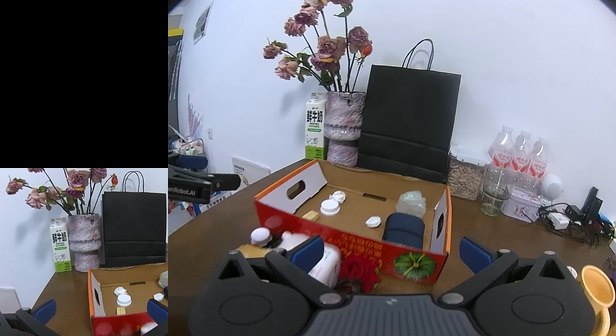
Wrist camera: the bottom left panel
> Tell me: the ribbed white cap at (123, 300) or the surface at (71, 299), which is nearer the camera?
the ribbed white cap at (123, 300)
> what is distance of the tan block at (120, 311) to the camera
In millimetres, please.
~325 millimetres
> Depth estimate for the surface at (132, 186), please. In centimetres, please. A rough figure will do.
~59 centimetres
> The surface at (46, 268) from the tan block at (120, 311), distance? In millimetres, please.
~527 millimetres
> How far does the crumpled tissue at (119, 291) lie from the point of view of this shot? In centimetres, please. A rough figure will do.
~41 centimetres
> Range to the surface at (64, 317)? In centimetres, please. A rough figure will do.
~35 centimetres
